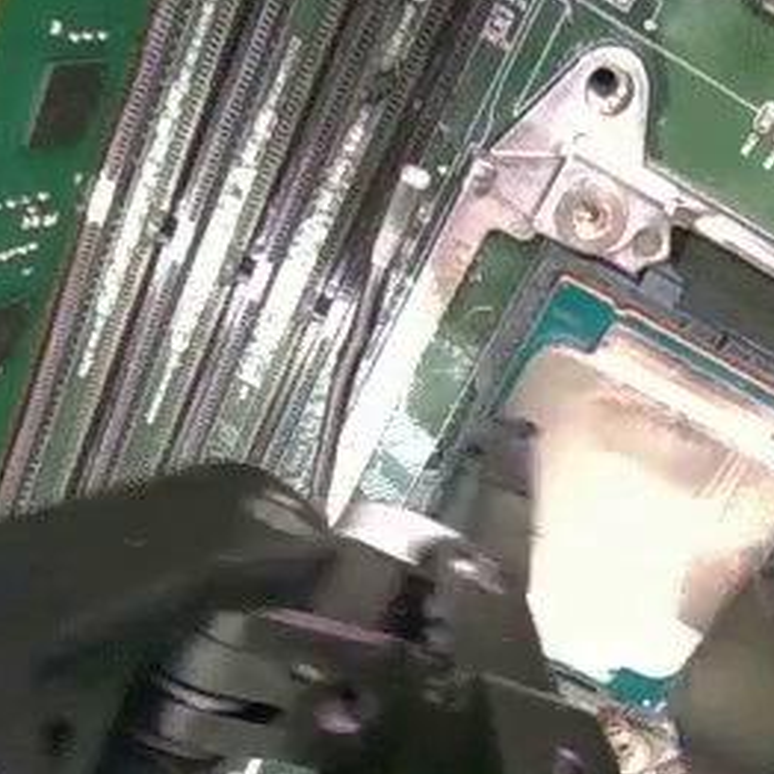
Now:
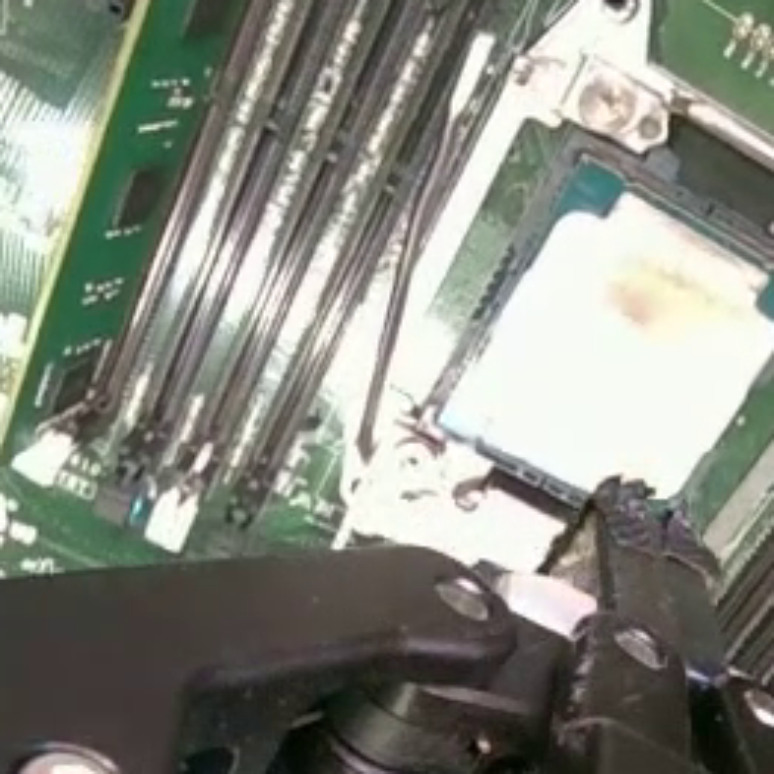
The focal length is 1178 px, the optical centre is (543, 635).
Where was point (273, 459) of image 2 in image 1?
hidden
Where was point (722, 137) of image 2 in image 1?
[739, 254]
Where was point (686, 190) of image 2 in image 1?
[693, 318]
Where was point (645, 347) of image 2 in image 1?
[645, 503]
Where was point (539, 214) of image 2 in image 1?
[507, 346]
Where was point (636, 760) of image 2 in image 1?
on the gripper
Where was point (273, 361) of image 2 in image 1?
hidden
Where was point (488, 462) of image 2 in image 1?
hidden
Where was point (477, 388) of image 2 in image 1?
hidden
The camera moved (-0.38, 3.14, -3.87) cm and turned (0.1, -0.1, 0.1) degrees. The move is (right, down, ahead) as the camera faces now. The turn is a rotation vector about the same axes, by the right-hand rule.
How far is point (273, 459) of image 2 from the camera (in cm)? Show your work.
In image 1: hidden, so can't triangulate
Depth ≈ 21.8 cm
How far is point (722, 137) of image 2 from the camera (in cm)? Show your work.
In image 1: (739, 254)
Lens distortion: small
Without the rotation = (739, 254) rotated by (-0.1, 0.1, -0.1) degrees = (740, 256)
Shift in y = 256 - 137 = 119 px
Pixels from centre = 256 - 635 = -379 px
Depth = (focal length * move down - pixels from centre * move ahead) / shift = (1178 * 3.14 - (-379) * (-3.87)) / 119 = (3698.92 - 1466.73) / 119 = 2232.19 / 119 = 18.8 cm
